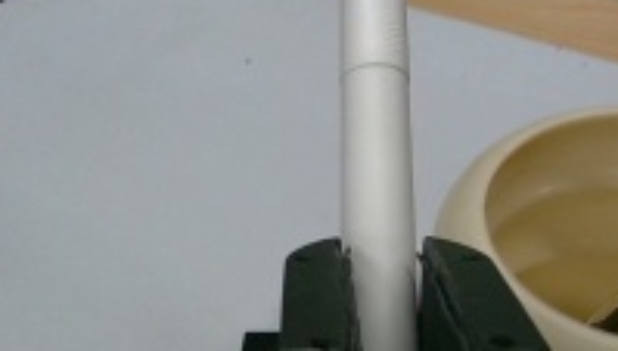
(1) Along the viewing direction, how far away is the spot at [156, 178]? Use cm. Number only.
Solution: 36.0
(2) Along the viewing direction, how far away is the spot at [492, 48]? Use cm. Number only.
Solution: 39.9
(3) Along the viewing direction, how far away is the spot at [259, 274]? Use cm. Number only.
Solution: 29.8
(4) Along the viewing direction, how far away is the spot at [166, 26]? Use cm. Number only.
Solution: 48.4
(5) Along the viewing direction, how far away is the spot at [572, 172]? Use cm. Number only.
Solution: 20.1
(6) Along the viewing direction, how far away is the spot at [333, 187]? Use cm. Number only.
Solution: 33.3
